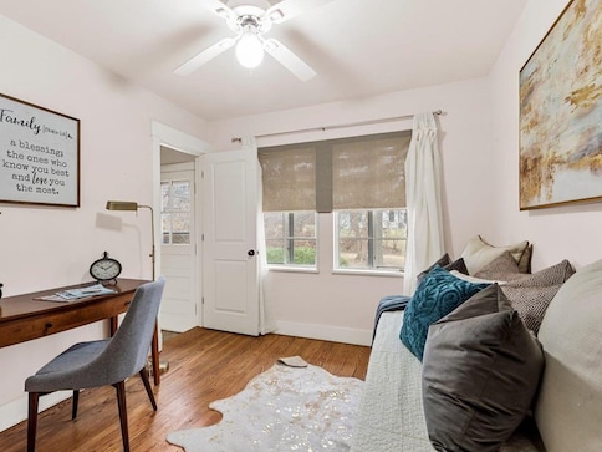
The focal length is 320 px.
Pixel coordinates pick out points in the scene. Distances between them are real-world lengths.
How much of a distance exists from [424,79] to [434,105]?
28cm

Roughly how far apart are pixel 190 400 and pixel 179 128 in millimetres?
2576

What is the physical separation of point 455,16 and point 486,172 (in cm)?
140

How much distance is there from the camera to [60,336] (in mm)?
2114

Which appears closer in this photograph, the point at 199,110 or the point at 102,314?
the point at 102,314

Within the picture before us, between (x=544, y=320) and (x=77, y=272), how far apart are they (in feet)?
8.83

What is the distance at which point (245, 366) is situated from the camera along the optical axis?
8.89 ft

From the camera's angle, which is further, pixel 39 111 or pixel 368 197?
pixel 368 197

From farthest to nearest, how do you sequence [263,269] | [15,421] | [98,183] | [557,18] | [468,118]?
1. [263,269]
2. [468,118]
3. [98,183]
4. [15,421]
5. [557,18]

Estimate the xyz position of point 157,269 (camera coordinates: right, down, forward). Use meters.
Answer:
(-1.46, 0.44, 3.10)

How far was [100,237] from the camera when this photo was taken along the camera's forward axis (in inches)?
95.0

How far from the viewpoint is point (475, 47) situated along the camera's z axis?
238 centimetres

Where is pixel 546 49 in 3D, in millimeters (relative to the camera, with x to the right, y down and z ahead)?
(1151, -837, 1562)

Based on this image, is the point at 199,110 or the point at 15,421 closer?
the point at 15,421

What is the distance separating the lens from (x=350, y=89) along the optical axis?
3015mm

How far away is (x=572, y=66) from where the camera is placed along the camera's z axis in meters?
1.32

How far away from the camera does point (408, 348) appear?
64.4 inches

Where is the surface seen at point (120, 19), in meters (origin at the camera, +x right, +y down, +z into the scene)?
(-1.12, -1.28, 1.85)

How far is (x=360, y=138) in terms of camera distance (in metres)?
3.26

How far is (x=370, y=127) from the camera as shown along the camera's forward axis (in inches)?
128

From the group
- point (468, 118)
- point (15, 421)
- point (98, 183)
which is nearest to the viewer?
point (15, 421)

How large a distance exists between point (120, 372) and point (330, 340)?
7.21 feet

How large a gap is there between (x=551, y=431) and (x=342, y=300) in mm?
2535
